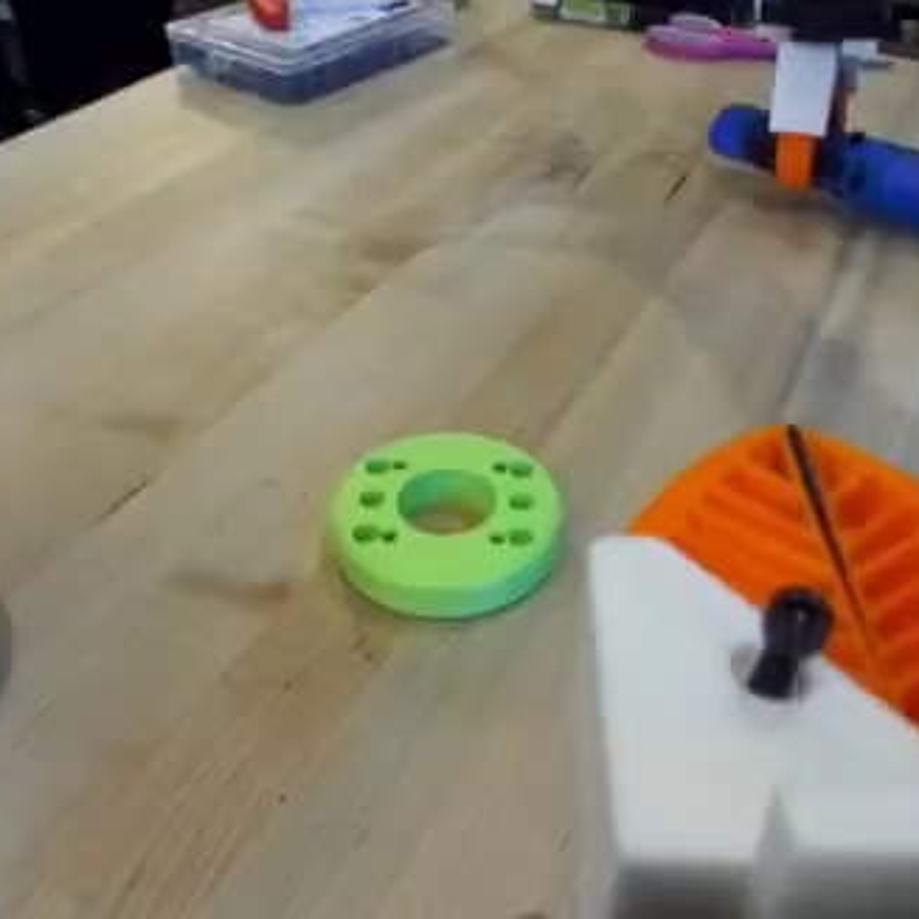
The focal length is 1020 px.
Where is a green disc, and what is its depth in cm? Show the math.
Location: (448, 507)
Opposite edges: (333, 525), (560, 525)
Apparent size = 560 - 333 = 227 px
Actual size: about 8.5 cm
Distance from the camera = focal length * actual size / apparent size = 1020 * 8.5 / 227 = 38.2 cm
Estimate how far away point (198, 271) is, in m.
0.56
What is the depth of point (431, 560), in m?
0.37
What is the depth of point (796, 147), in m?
0.59
